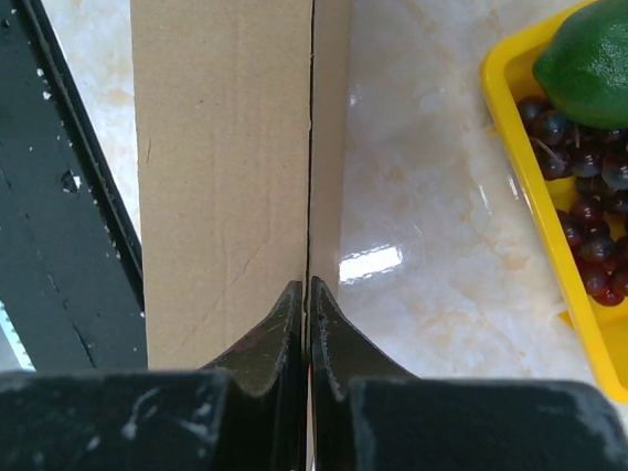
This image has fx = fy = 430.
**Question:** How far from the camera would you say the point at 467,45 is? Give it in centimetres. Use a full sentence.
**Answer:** In camera coordinates, the point at 467,45 has a depth of 29.3 cm.

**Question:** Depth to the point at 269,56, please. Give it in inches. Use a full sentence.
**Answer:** The distance from the camera to the point at 269,56 is 5.2 in.

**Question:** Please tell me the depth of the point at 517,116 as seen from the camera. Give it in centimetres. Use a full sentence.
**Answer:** The point at 517,116 has a depth from the camera of 24.4 cm.

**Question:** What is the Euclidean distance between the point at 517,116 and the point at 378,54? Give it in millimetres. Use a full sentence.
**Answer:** The point at 517,116 and the point at 378,54 are 108 mm apart.

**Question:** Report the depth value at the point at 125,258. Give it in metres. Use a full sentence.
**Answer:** The camera is separated from the point at 125,258 by 0.354 m.

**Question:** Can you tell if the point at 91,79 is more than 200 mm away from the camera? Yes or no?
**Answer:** Yes

